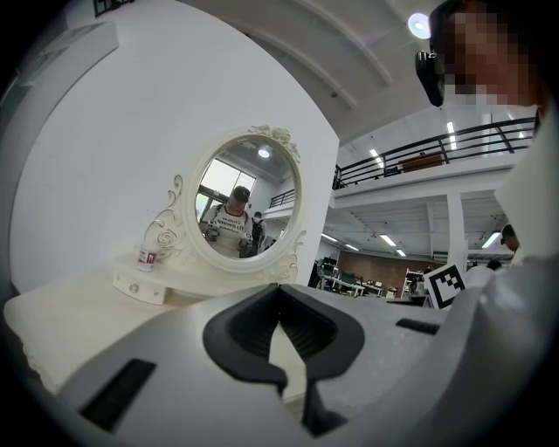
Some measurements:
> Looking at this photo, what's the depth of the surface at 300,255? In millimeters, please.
Maybe 671 mm.
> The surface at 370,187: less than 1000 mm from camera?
No
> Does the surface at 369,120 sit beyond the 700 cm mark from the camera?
No
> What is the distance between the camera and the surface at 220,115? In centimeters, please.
It's 45.4 cm away.
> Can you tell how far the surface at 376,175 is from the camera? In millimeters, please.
It's roughly 2489 mm from the lens.
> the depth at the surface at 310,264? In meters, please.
It's about 0.725 m away.
